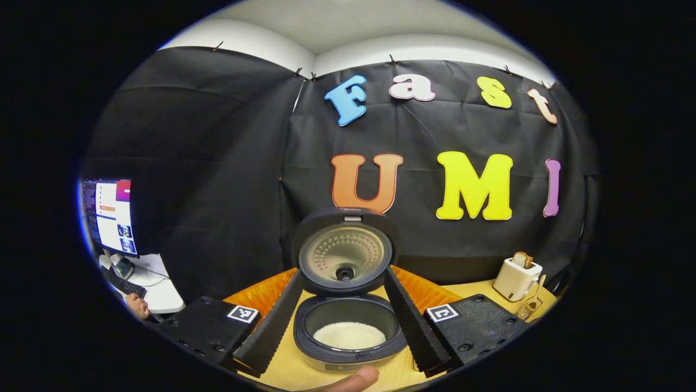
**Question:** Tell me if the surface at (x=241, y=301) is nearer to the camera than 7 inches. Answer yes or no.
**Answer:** Yes.

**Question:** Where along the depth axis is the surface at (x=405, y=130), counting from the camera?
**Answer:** Approx. 25.5 inches.

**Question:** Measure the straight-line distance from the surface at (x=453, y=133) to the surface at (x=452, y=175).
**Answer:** Approx. 7.7 inches.

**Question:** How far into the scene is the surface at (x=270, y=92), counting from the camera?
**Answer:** Approx. 28.4 inches.

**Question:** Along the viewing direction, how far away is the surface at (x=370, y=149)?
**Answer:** Approx. 28.3 inches.

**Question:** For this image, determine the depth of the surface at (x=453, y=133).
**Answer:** Approx. 21.2 inches.

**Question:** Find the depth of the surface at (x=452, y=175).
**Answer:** Approx. 21.5 inches.

